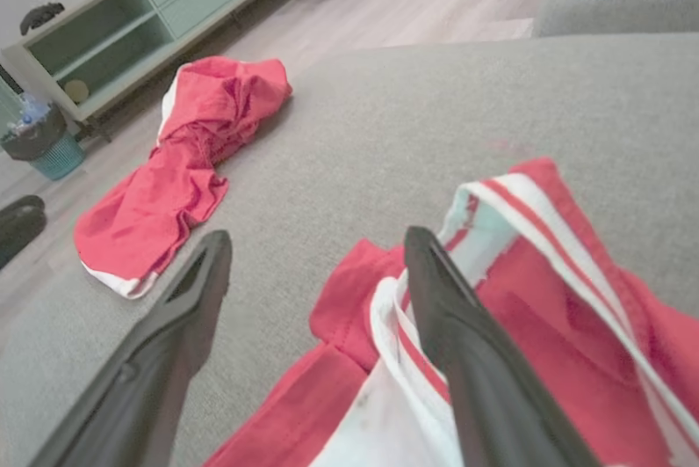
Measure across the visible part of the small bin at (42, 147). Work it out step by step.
Real size ≈ 22.7 cm
Edges: (30, 127), (62, 177)
Size in pixels = √((62 − 30)² + (177 − 127)²) = 59 px
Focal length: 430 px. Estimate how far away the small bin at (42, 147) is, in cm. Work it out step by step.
Depth = focal length × real size ÷ size in pixels = 430 × 22.7 ÷ 59 = 165.4 cm
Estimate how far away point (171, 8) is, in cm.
197.1
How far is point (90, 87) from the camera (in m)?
1.897
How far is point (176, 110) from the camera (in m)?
0.413
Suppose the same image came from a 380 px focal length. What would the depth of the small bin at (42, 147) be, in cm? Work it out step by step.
Depth = focal length × real size ÷ size in pixels = 380 × 22.7 ÷ 59 = 146.2 cm
